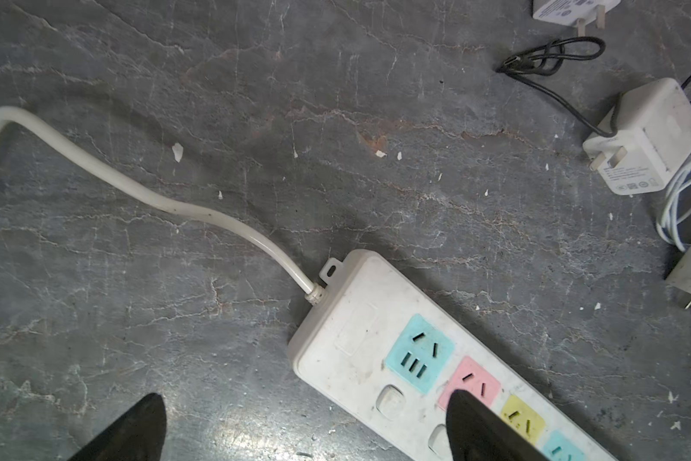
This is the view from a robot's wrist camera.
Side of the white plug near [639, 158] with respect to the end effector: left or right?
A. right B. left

A

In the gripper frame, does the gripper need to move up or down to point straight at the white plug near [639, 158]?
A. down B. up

B

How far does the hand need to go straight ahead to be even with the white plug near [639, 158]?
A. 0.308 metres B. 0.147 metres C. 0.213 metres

B

